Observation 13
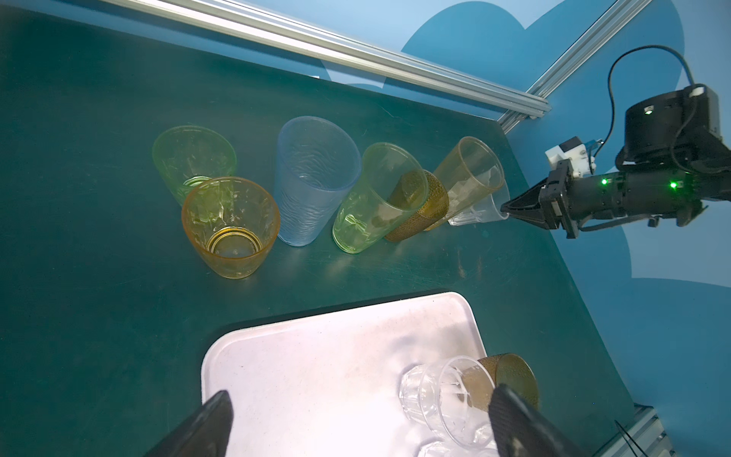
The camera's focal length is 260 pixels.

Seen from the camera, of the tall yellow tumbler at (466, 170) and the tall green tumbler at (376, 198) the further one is the tall yellow tumbler.
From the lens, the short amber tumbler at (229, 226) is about 0.31m away.
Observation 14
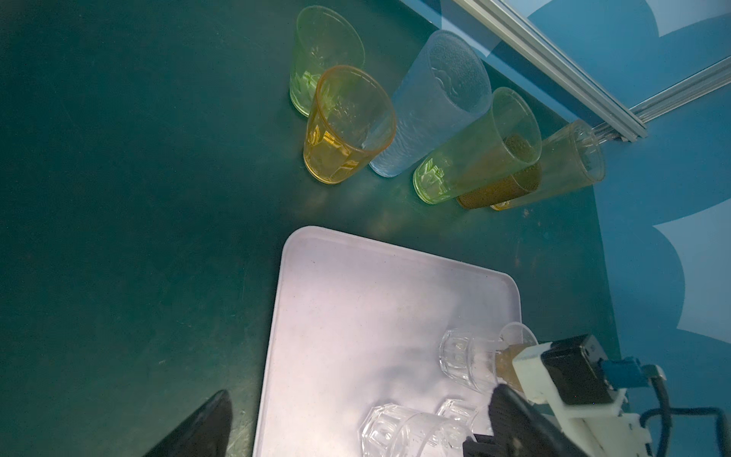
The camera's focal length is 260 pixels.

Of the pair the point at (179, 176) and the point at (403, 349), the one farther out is the point at (403, 349).
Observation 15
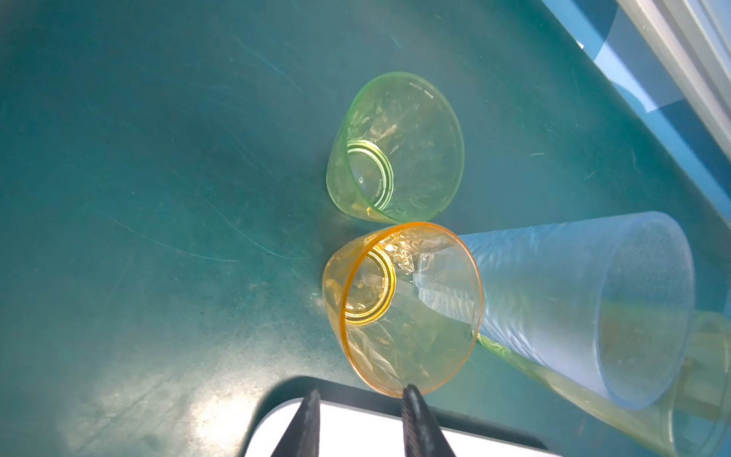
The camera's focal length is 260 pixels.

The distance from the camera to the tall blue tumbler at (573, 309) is 0.11m.
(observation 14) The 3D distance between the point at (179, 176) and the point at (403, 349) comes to 0.30m.
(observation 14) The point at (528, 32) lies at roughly 0.44m from the camera.
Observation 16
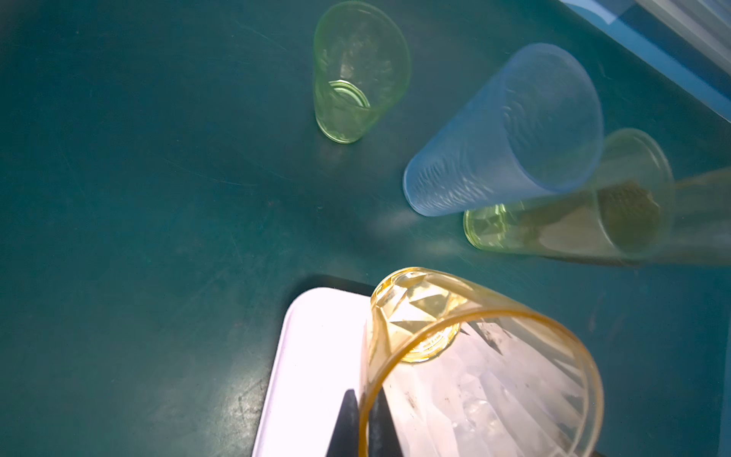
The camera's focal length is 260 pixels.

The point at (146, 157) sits 0.21m from the camera.
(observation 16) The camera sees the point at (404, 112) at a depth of 0.28m.
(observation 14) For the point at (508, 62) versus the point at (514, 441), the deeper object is the point at (508, 62).
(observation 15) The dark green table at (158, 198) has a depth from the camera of 0.16m.
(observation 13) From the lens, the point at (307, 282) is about 0.34m away.
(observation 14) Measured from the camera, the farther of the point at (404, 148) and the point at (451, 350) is the point at (451, 350).
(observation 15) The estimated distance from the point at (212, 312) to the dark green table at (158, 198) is 0.08m.
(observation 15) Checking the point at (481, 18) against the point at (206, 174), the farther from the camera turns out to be the point at (481, 18).
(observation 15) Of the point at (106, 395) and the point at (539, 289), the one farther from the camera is the point at (106, 395).
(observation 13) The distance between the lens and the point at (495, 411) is 0.09m.
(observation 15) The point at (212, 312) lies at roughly 0.18m from the camera.
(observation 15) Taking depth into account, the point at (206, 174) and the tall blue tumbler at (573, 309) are 0.21m apart.
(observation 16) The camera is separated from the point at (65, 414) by 0.19m.
